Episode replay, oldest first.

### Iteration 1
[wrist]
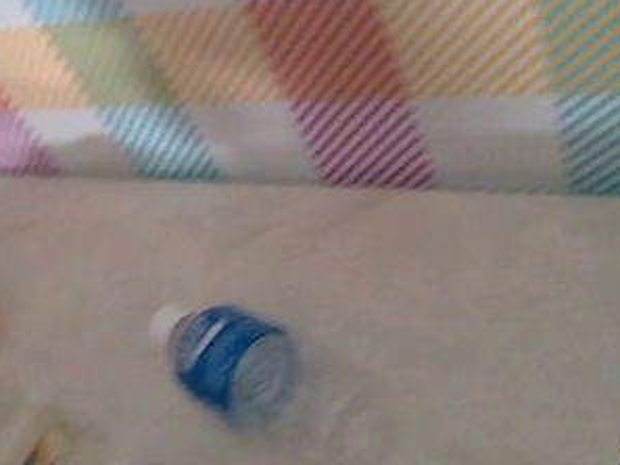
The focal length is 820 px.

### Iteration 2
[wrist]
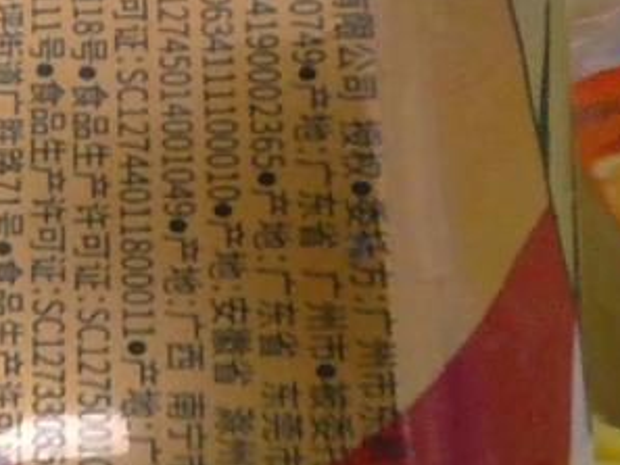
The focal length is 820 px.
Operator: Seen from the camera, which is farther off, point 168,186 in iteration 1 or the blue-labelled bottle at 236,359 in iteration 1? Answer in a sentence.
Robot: Of point 168,186 in iteration 1 and the blue-labelled bottle at 236,359 in iteration 1, the one farther from the camera is point 168,186 in iteration 1.
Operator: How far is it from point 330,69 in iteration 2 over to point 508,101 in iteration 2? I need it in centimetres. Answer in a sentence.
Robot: The direct distance between point 330,69 in iteration 2 and point 508,101 in iteration 2 works out to 1.5 cm.
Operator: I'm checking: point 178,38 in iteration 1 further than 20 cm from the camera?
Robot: yes
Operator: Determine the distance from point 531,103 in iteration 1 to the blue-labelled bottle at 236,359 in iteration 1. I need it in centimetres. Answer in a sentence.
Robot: As the crow flies, point 531,103 in iteration 1 to the blue-labelled bottle at 236,359 in iteration 1 is 23.3 cm.
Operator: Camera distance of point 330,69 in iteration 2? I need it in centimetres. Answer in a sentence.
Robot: The range from the camera to point 330,69 in iteration 2 is 5.9 cm.
